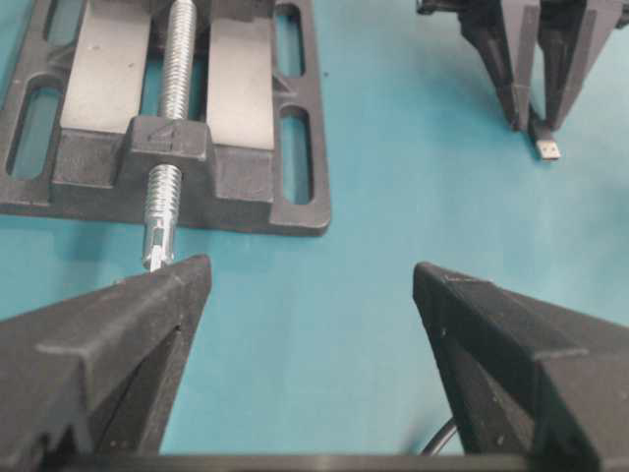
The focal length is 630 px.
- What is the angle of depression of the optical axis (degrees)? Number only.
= 55
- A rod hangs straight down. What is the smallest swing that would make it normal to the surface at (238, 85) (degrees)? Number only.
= 2
